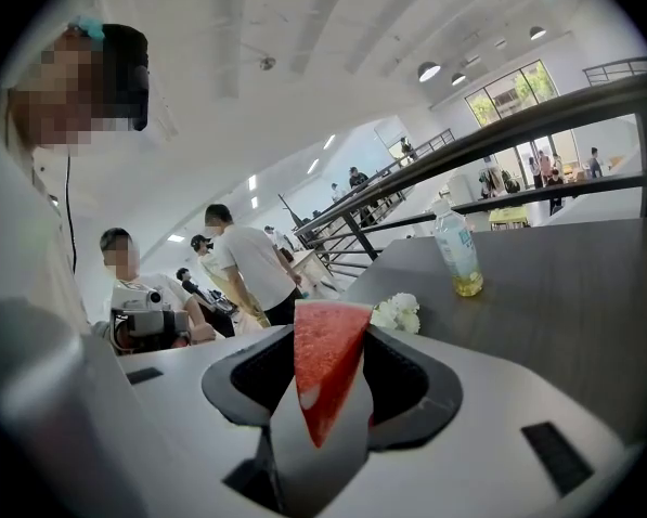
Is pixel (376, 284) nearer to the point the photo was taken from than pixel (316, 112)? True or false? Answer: true
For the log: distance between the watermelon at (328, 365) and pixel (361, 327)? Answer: Estimated: 2.8 cm.
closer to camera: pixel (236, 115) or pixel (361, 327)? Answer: It looks like pixel (361, 327) is nearer.
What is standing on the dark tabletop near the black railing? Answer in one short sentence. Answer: A clear bottle with some yellowish liquid in it is standing on the dark tabletop.
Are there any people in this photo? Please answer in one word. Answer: Yes
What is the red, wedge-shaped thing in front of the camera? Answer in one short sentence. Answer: It looks like a slice of watermelon.
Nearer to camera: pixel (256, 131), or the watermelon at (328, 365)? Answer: Pretty sure it's the watermelon at (328, 365).
